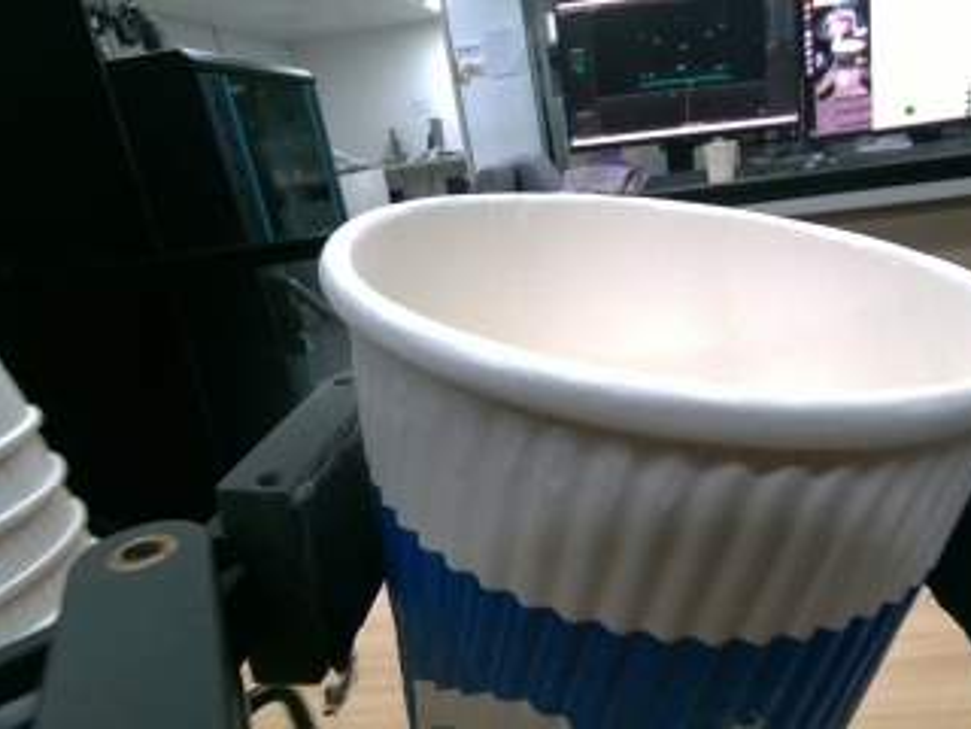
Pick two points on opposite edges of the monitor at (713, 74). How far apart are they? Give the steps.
True size ≈ 59.2 cm
Opposite edges: (562, 74), (796, 74)
Size in the image = 796 - 562 = 234 px
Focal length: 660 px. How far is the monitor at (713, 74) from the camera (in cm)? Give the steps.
Depth = focal length · true size / size in the image = 660 · 59.2 / 234 = 167.0 cm
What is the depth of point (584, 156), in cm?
173.6
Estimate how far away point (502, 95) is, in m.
4.69
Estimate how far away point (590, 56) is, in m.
1.66
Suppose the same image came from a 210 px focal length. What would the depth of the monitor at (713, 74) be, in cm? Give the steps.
Depth = focal length · true size / size in the image = 210 · 59.2 / 234 = 53.1 cm
